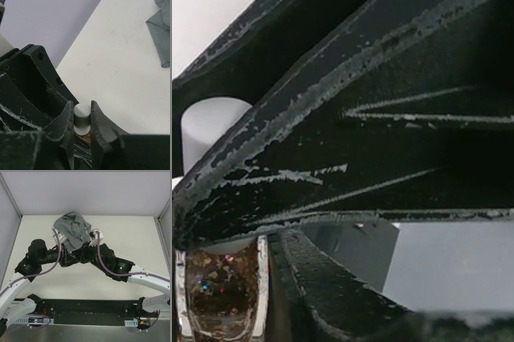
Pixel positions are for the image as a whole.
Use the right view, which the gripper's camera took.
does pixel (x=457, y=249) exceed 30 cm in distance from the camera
yes

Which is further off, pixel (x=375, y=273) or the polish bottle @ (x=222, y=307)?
pixel (x=375, y=273)

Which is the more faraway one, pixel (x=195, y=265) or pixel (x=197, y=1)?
pixel (x=197, y=1)

